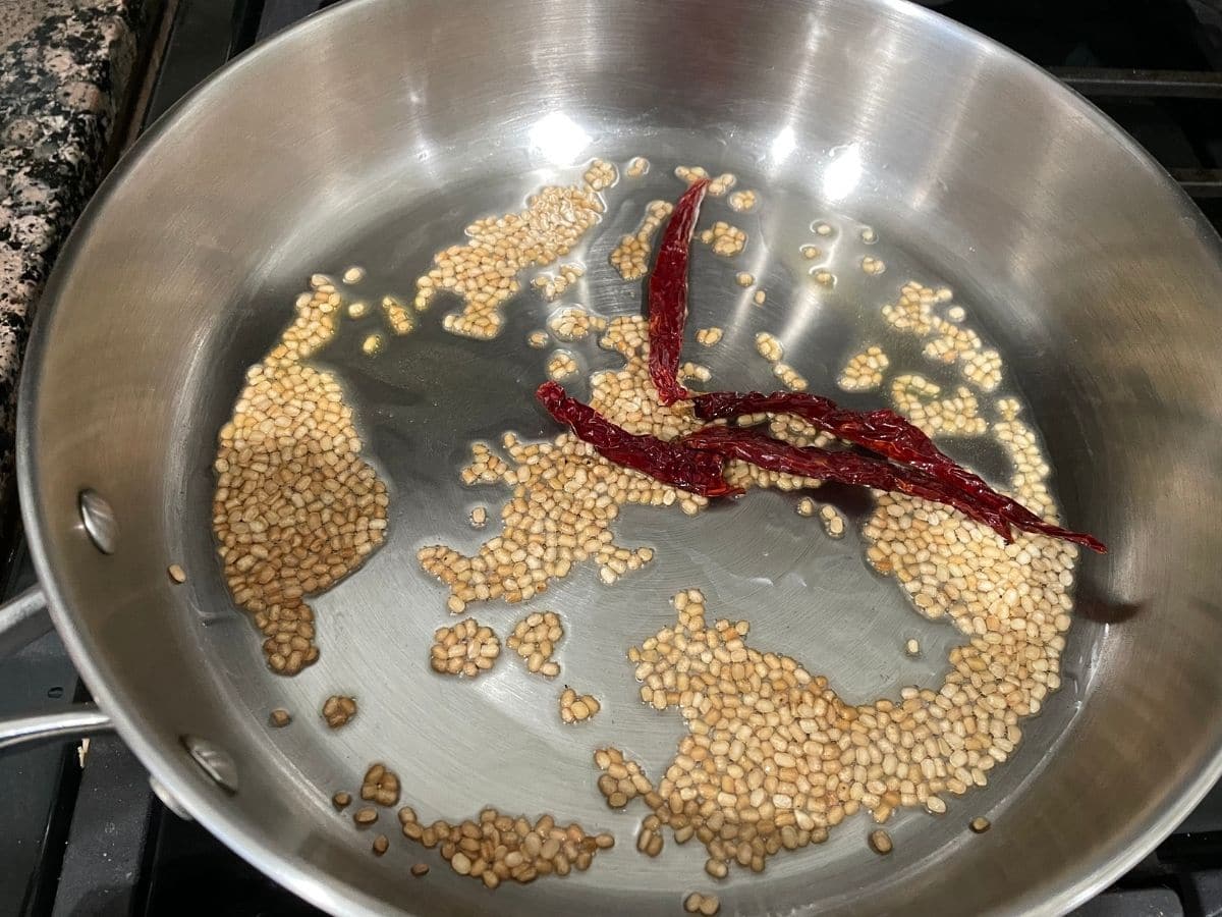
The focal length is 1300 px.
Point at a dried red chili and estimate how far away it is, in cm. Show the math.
Pixel: (892, 446)
Edges: (698, 395), (1105, 549)
Size in the image = sqrt((1105 - 698)^2 + (549 - 395)^2) = 435 px
True size ≈ 10.0 cm
Depth = focal length * true size / size in the image = 1300 * 10.0 / 435 = 29.9 cm
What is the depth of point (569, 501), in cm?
29.5
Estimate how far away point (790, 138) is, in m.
0.35
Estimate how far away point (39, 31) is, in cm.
32.8
